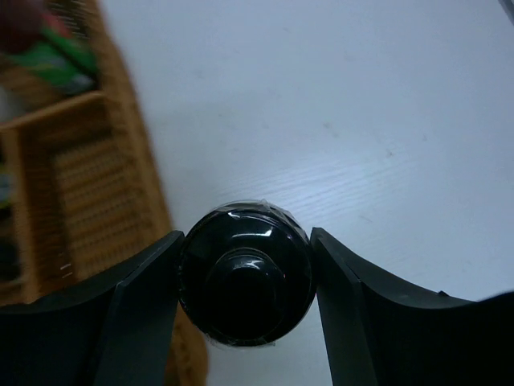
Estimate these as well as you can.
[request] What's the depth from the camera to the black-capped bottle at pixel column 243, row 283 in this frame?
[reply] About 4.0 inches
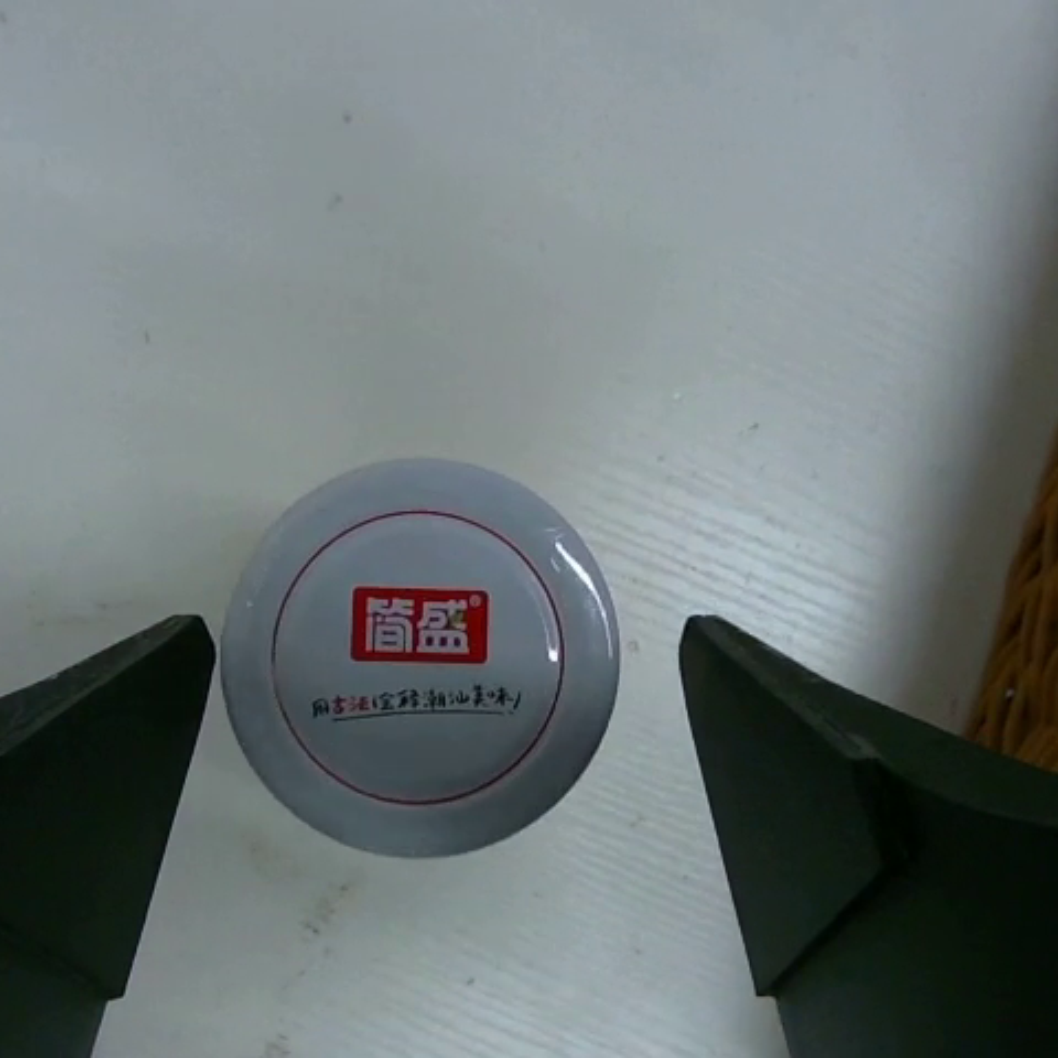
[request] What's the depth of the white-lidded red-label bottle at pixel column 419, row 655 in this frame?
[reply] About 5.1 inches
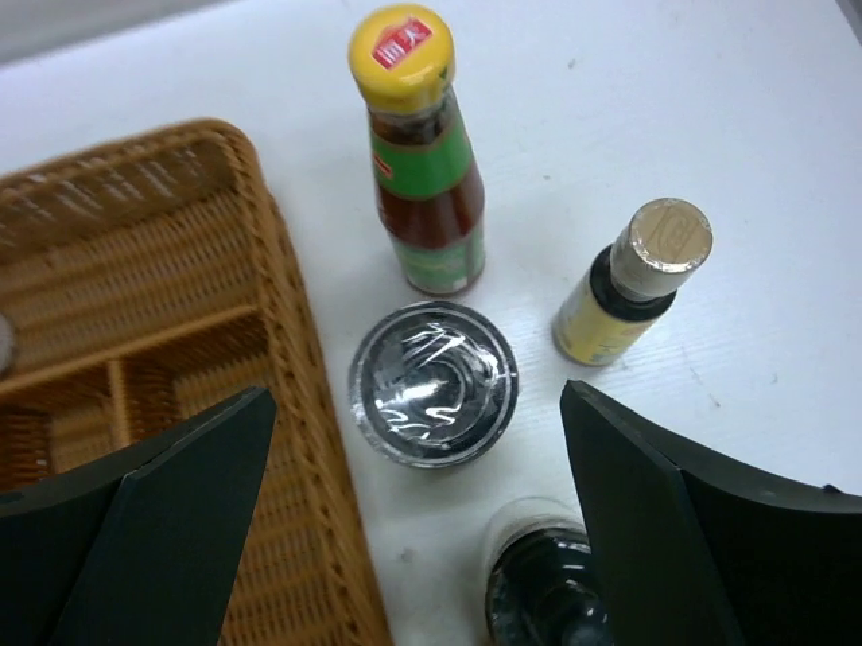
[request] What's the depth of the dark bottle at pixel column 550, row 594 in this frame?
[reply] About 7.0 inches
